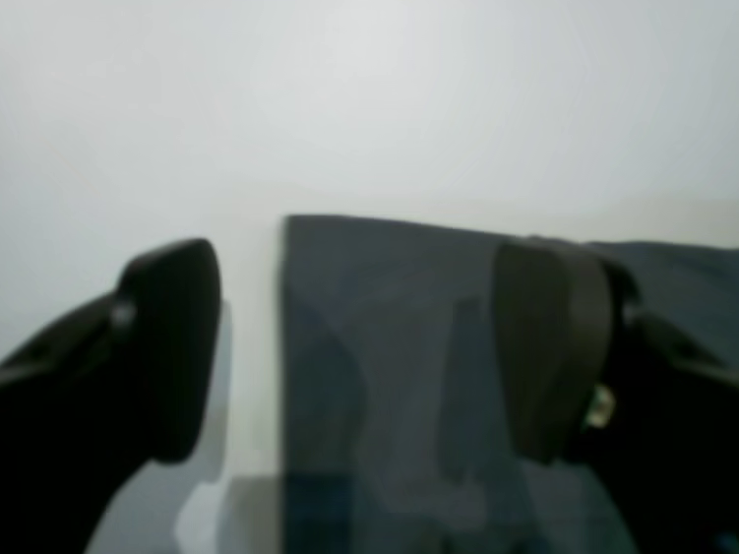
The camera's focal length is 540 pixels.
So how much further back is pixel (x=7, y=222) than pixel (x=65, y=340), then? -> Around 0.070 metres, I think.
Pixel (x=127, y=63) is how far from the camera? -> Depth: 0.147 metres.
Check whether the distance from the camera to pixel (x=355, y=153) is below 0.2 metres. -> Yes.
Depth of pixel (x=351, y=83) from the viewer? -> The depth is 0.152 metres.
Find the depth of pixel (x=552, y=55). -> About 0.156 metres.
